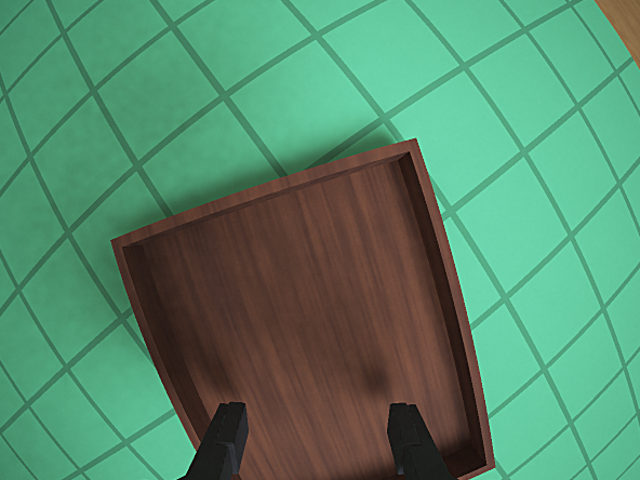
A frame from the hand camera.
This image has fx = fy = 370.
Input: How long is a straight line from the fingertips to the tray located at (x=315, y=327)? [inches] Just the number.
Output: 1.5
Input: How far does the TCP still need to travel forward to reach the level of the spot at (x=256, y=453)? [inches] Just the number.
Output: 0.5
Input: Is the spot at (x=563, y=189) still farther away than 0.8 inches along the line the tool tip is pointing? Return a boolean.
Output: True
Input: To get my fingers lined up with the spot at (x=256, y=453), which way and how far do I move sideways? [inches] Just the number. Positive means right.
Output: -1.2
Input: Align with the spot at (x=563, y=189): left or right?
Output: right
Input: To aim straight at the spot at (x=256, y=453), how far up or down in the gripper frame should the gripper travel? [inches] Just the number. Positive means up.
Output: -1.2
